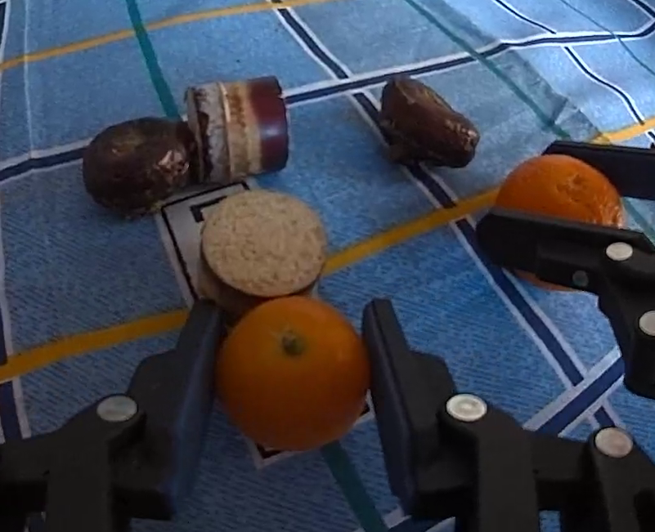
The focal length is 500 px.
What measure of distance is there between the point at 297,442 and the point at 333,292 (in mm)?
56

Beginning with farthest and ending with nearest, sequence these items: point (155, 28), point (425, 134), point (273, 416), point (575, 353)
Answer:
point (155, 28), point (425, 134), point (575, 353), point (273, 416)

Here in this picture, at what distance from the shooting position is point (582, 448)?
0.078m

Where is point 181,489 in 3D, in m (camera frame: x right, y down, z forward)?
(-0.023, 0.038, 0.075)

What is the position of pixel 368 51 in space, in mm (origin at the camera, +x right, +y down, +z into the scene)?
(21, -103, 227)

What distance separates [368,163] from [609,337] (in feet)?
0.359

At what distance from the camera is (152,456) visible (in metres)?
0.074

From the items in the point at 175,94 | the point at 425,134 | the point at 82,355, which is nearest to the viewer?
the point at 82,355

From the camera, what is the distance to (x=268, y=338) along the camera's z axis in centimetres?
10.1

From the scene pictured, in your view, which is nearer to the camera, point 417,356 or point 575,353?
point 417,356

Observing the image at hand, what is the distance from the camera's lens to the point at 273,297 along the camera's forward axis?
0.386 ft

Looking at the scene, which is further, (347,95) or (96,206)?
(347,95)

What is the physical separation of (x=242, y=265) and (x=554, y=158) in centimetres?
10.7

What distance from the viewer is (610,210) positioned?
14.1 cm

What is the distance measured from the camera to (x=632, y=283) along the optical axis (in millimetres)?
104

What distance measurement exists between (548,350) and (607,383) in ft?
0.083

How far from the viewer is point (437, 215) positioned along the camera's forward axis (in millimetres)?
173

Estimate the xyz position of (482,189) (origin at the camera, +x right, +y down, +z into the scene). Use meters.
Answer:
(0.059, -0.028, 0.183)

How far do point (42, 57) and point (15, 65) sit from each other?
1.5cm

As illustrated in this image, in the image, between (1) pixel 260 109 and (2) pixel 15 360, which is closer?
(2) pixel 15 360

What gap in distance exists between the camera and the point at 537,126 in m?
0.209

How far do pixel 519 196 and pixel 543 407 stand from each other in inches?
2.58

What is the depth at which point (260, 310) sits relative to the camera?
0.352 ft
